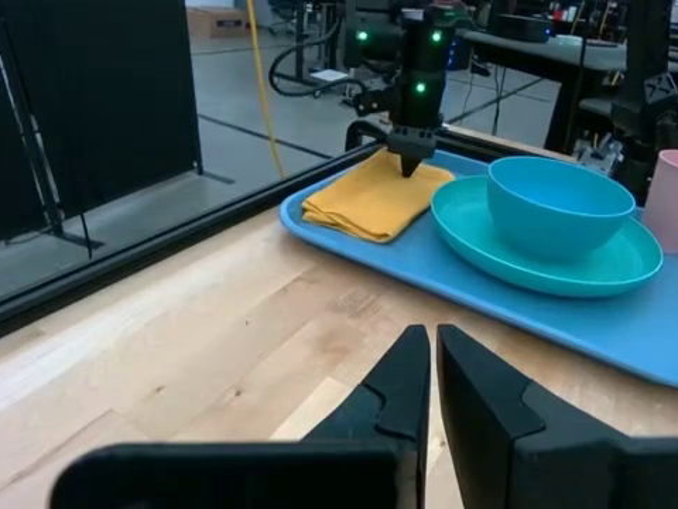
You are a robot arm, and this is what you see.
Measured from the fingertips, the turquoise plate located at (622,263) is 44.5 cm away.
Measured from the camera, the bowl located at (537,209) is 42.0 cm away.
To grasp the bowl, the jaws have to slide right.
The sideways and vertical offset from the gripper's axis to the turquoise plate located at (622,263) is 24.0 cm right and 11.4 cm down.
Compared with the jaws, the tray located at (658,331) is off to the right.
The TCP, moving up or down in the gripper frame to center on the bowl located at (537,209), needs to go 4.5 cm down.
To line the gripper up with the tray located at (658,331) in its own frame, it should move 23.5 cm right and 14.5 cm down.
